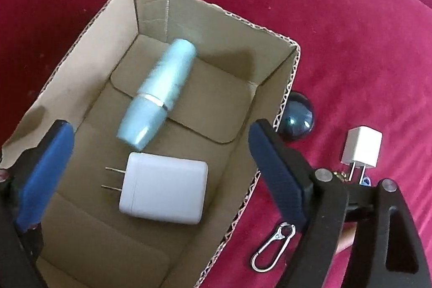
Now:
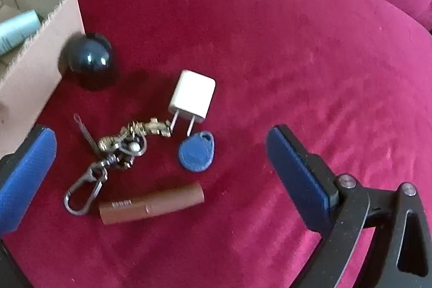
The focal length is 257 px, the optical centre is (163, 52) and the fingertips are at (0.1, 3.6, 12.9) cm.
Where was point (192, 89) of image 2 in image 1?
[366, 143]
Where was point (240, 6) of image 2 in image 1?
[377, 45]
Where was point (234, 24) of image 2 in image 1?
[377, 65]
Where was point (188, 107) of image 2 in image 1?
[367, 160]
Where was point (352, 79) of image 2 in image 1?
out of view
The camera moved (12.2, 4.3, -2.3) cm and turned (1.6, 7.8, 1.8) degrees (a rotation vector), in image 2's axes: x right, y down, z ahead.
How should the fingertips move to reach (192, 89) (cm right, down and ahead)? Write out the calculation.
Same point in image 1: (366, 143)
Lens distortion: too large to triangulate
Depth ≈ 18.7 cm
Right of the camera = (x − centre x) × depth / focal length = (192 − 163) × 18.7 / 257 = 2.1 cm
Down from the camera = (y − centre y) × depth / focal length = (89 − 52) × 18.7 / 257 = 2.7 cm
From the fingertips = (right, down, depth) − fingertips = (2.1, 2.7, 18.7) − (0.1, 3.6, 12.9) = (2.0, -0.9, 5.8) cm
If I closed now, would that point be between the fingertips? no
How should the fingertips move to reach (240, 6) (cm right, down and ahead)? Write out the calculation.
Same point in image 1: (377, 45)
Lens distortion: too large to triangulate
Depth ≈ 26.5 cm
Right of the camera ≈ 8.3 cm
Down from the camera ≈ -5.0 cm
From the fingertips = (right, down, depth) − fingertips = (8.3, -5.0, 26.5) − (0.1, 3.6, 12.9) = (8.2, -8.6, 13.6) cm
If I closed now, would that point be between the fingertips? no
